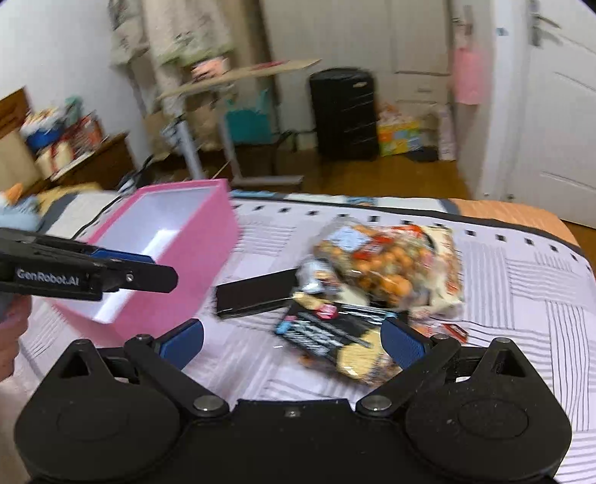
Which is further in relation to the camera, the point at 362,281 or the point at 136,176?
the point at 136,176

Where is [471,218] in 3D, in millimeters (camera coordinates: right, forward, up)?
(298, 423, 43)

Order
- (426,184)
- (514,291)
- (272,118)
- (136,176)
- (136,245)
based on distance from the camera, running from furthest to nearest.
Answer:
(272,118), (426,184), (136,176), (136,245), (514,291)

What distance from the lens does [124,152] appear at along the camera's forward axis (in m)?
1.191

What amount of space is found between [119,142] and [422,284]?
1448 mm

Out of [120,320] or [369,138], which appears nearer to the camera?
[120,320]

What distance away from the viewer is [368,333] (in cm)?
23.6

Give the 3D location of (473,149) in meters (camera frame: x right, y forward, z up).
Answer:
(0.854, 1.141, 0.461)

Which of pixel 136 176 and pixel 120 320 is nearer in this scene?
pixel 120 320

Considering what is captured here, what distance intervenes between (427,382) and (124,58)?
6.470 feet

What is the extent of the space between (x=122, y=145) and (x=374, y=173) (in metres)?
1.317

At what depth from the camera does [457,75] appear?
1061 mm

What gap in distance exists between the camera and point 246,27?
1332mm

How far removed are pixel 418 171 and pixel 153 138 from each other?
164.3 cm

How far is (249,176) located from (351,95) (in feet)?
2.290

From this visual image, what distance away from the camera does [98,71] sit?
1.156 meters

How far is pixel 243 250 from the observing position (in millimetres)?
447

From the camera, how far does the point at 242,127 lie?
1436mm

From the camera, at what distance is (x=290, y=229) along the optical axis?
474 millimetres

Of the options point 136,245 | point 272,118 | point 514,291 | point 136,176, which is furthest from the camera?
point 272,118

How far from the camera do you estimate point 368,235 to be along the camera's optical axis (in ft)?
1.120

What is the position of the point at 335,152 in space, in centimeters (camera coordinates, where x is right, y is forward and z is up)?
(21.4, 156.0, 51.1)

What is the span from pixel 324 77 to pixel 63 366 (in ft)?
4.968
